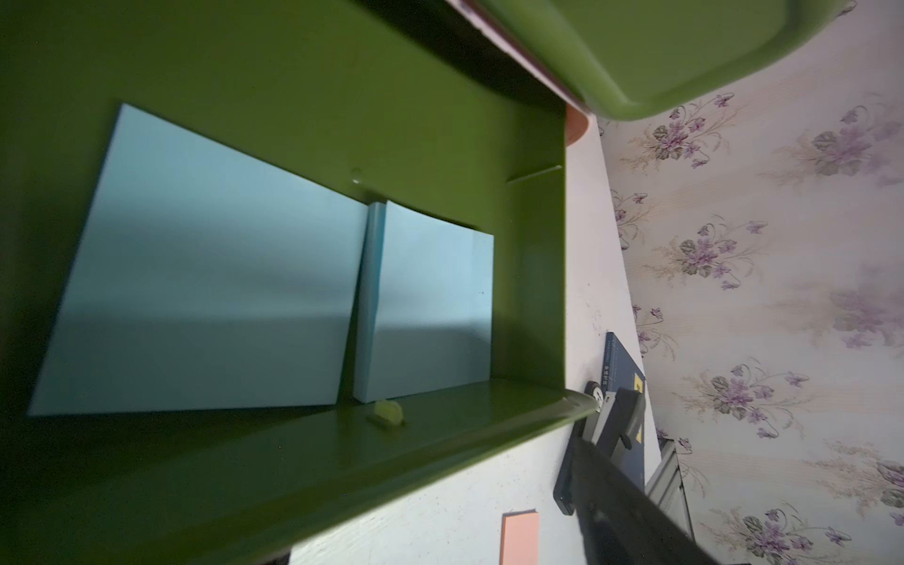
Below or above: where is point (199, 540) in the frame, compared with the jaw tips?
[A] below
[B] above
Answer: A
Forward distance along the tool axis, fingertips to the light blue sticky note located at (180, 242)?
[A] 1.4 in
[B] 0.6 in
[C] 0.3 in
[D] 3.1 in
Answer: A
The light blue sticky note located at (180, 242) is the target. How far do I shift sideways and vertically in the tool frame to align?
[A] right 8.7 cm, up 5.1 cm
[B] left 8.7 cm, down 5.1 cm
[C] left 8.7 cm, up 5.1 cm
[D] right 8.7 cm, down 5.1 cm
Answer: C
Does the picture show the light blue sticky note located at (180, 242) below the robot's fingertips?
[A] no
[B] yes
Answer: A
